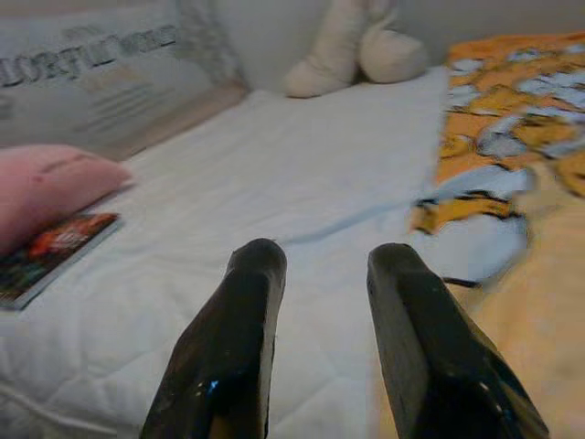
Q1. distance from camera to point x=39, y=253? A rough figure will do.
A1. 56cm

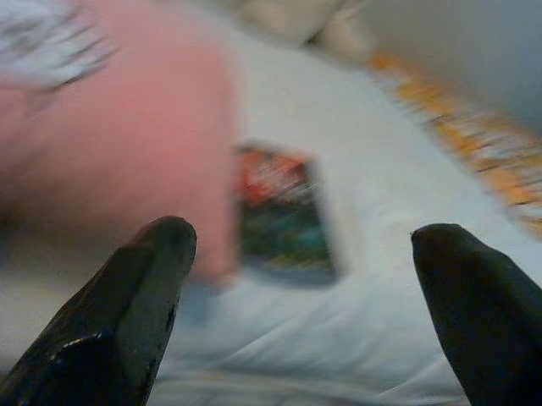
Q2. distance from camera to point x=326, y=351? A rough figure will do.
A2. 33cm

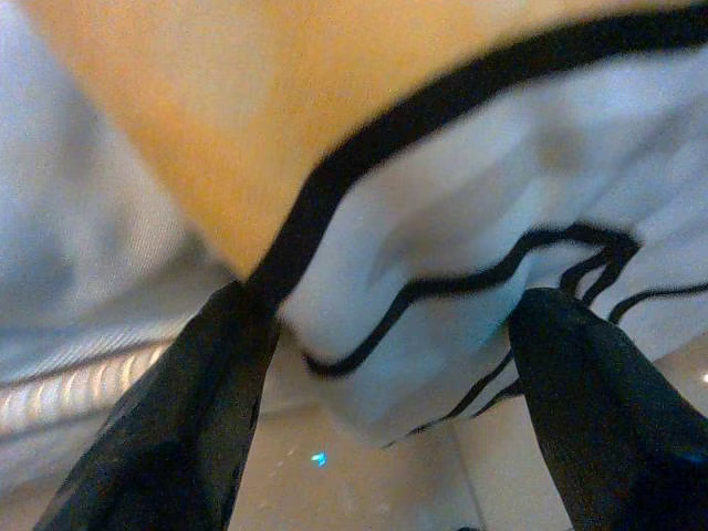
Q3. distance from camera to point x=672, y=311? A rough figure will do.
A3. 13cm

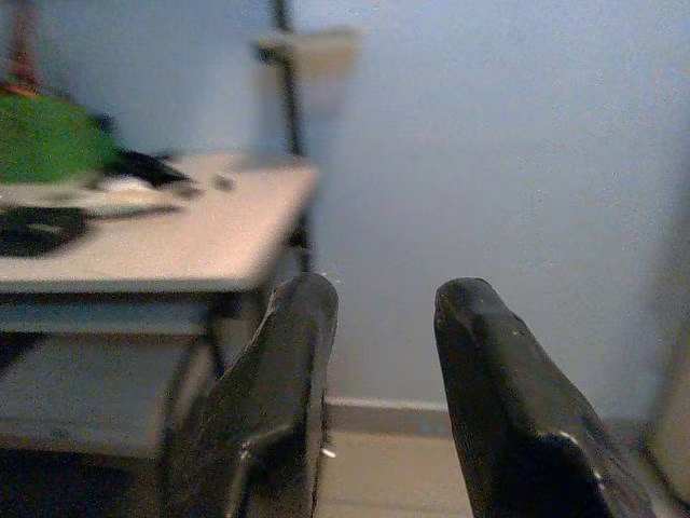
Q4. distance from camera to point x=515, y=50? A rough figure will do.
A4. 68cm

